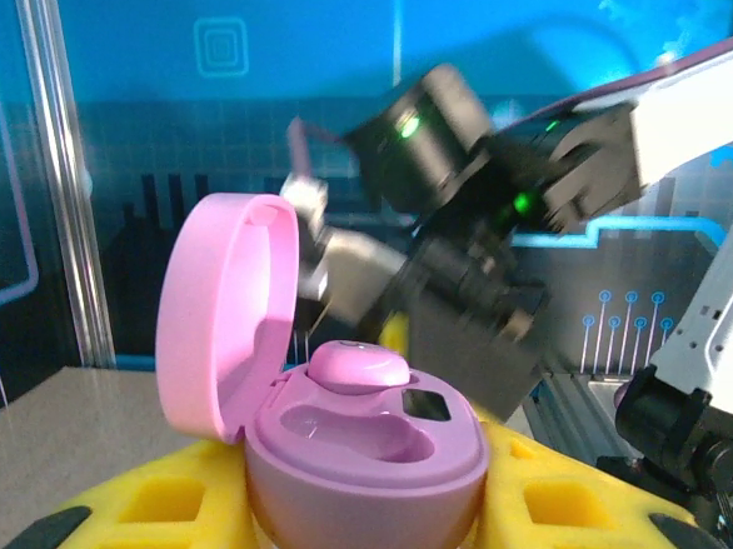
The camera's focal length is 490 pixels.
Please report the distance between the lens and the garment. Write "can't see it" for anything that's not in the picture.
can't see it
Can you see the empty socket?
Yep.
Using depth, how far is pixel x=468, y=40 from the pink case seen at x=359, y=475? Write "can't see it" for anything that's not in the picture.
Around 67.8 cm.
